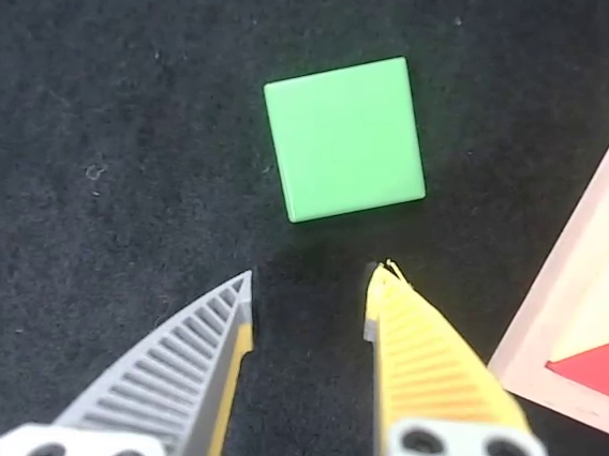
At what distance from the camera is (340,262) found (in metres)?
0.14

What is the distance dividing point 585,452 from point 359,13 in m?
0.14

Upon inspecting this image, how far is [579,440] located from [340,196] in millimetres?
107

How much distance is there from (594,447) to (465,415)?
0.10m

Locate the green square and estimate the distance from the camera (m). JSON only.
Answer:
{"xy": [344, 139], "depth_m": 0.120}

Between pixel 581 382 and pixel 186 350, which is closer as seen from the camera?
pixel 186 350

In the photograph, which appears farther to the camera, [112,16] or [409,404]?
[112,16]

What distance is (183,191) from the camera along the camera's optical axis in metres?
0.13

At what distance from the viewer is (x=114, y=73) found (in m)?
0.12

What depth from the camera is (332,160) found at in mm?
121

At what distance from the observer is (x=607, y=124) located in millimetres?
132

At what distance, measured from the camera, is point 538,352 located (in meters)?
0.14

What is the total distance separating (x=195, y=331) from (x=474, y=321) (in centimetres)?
8.2

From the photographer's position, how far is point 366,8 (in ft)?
0.40

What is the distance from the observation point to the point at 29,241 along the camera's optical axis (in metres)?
0.13

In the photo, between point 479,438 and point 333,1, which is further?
point 333,1

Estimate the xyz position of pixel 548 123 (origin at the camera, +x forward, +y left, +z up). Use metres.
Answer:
(0.131, -0.064, 0.028)

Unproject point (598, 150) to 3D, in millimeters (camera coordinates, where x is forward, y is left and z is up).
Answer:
(133, -78, 21)
